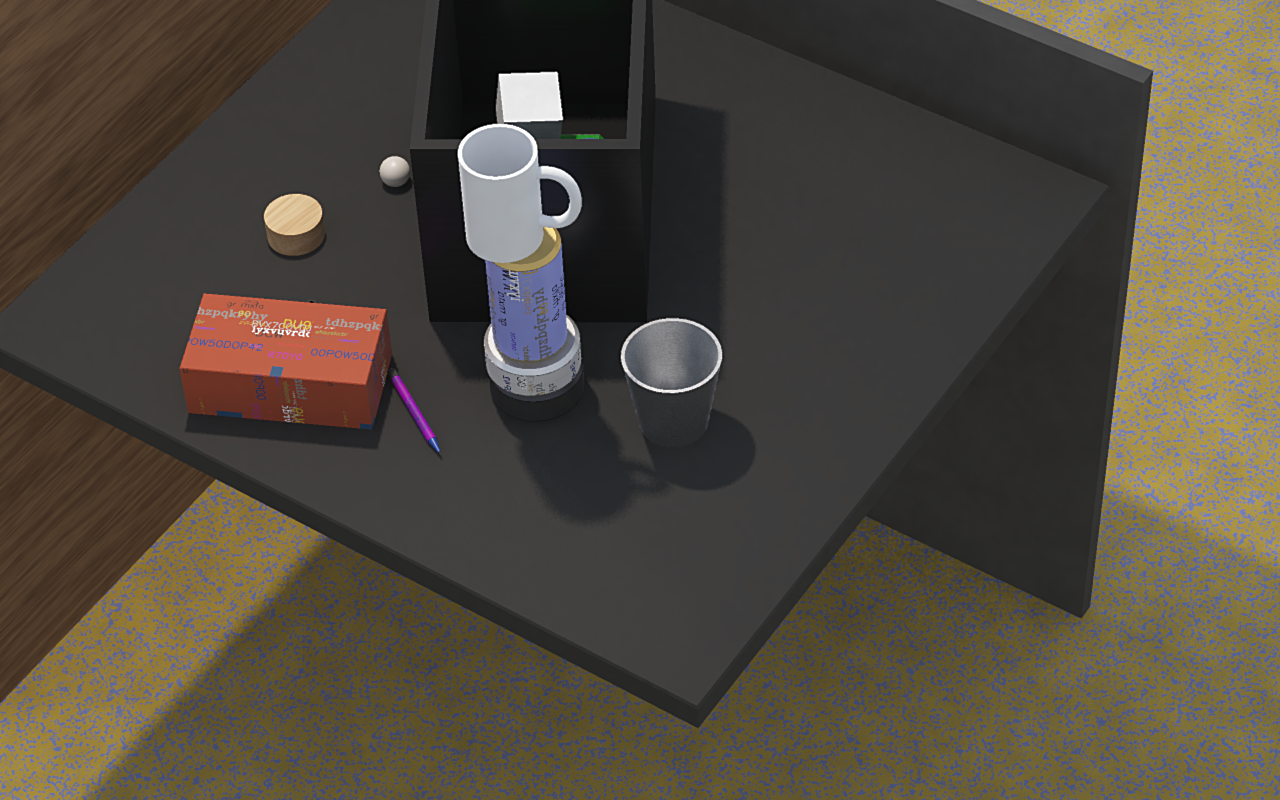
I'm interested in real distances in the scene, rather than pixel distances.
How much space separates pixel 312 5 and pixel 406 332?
0.680 metres

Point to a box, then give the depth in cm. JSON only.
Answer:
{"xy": [286, 361], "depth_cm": 288.6}

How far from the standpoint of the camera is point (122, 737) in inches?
139.41

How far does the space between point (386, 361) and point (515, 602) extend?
296 mm

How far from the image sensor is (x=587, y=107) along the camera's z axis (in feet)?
10.422

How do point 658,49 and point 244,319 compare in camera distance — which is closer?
point 244,319

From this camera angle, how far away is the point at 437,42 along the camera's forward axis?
9.664 feet

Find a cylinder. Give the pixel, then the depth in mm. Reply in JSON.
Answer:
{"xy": [294, 224], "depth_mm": 3047}

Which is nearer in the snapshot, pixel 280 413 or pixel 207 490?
pixel 280 413

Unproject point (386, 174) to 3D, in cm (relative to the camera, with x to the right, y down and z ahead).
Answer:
(-24.1, -21.4, 309.6)

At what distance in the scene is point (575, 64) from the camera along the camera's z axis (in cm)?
314.1

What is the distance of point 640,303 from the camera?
2969 millimetres

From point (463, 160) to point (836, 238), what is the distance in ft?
1.509

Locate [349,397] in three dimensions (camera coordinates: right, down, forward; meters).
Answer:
(-0.257, -0.002, 2.881)

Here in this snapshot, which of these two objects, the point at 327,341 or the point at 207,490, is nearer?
the point at 327,341

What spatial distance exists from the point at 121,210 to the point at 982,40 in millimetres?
834

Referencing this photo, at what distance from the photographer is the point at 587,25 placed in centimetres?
310.3

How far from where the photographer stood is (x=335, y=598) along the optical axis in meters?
3.660

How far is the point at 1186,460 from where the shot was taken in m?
3.757
